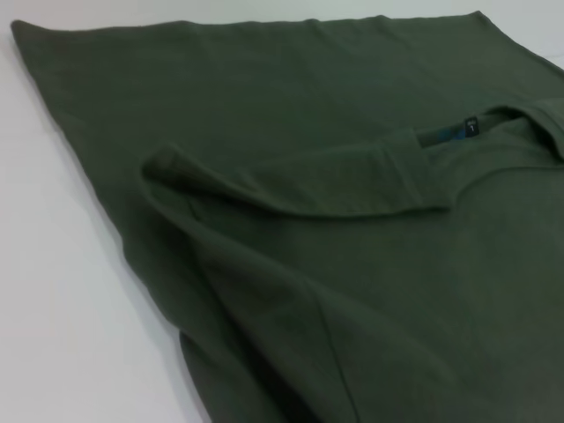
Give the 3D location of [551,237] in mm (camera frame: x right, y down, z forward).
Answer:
(180, 15, 355)

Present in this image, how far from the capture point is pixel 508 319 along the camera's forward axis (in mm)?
294

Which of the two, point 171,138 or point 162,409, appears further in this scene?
point 171,138

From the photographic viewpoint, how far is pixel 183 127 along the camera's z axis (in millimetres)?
360

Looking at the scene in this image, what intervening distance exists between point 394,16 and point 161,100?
1.078 ft

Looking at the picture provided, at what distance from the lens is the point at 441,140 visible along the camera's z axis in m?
0.413

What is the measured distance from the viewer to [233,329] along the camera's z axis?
254 millimetres

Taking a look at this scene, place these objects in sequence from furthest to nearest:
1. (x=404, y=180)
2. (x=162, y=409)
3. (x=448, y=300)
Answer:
(x=404, y=180) > (x=448, y=300) > (x=162, y=409)

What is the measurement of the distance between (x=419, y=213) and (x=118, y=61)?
24.4 cm

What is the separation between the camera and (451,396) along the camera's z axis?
9.82 inches

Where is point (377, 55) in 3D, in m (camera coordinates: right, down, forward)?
(0.095, -0.150, 0.506)

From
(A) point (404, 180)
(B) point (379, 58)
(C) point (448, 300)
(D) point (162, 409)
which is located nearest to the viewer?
(D) point (162, 409)

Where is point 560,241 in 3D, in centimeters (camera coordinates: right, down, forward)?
(18.6, 1.7, 35.5)

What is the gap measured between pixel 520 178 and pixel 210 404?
0.961 feet

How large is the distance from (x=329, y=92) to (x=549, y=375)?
0.262m

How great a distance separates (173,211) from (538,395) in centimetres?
20.5

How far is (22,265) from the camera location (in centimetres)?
25.5

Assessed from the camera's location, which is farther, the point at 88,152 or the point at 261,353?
the point at 88,152

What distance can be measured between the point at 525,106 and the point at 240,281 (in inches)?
12.72

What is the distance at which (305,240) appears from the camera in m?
0.306

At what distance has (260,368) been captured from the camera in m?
0.245

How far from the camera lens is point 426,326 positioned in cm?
27.8

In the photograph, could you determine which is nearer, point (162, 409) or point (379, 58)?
point (162, 409)
